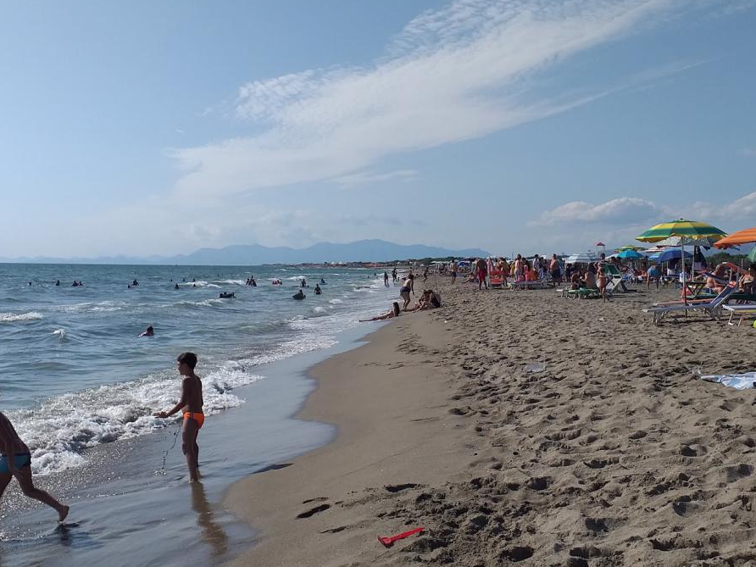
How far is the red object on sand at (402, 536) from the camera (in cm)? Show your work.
Edge pixels: (378, 540), (424, 530)
Actual span: about 26.4 cm
Span in the image = sqrt((424 - 378)^2 + (540 - 530)^2) = 47 px
Focal length: about 660 px
Distance from the camera = focal length * actual span / span in the image = 660 * 26.4 / 47 = 370.7 cm
